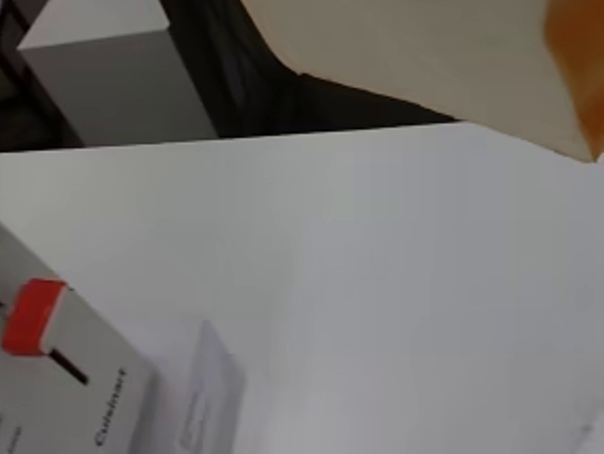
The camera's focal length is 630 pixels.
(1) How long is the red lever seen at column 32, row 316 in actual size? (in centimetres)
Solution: 3.5
